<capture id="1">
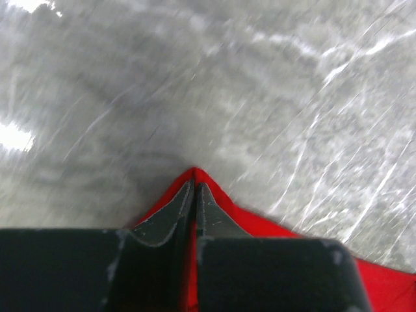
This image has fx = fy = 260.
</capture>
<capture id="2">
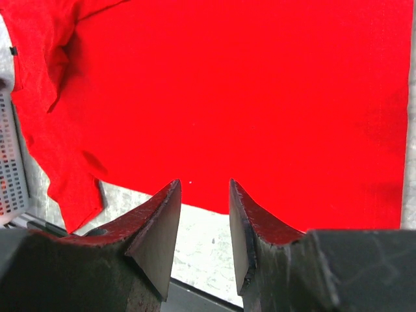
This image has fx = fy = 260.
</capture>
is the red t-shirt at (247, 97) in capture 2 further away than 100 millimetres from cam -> yes
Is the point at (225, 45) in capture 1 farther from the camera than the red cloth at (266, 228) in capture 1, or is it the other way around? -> the red cloth at (266, 228) in capture 1
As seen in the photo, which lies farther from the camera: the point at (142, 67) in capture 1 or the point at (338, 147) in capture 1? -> the point at (338, 147) in capture 1
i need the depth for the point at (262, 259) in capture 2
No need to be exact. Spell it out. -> forty-eight millimetres
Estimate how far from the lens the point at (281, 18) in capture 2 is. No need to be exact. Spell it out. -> two hundred one millimetres
